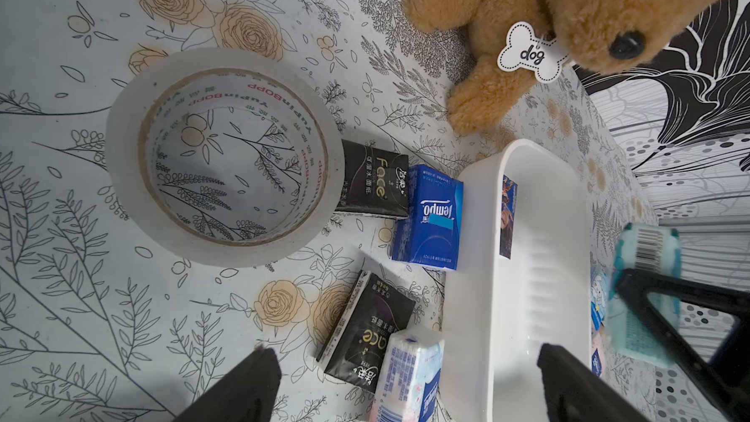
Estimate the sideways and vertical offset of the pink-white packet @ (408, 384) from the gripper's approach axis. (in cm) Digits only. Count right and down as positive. (0.4, 8.8)
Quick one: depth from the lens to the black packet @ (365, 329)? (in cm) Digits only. 18.8
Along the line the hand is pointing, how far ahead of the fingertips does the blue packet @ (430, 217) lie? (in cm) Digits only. 13.1
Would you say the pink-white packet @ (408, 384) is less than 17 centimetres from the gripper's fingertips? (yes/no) Yes.
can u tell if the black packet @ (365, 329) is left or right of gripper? left
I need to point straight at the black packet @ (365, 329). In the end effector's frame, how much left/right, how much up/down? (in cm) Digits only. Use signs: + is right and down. (-2.5, 6.9)
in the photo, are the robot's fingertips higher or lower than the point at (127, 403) Higher.
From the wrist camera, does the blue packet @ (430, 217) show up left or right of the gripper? right
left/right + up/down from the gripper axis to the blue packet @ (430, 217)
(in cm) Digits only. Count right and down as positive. (2.2, 2.6)
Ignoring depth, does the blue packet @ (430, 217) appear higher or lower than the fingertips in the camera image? Higher.
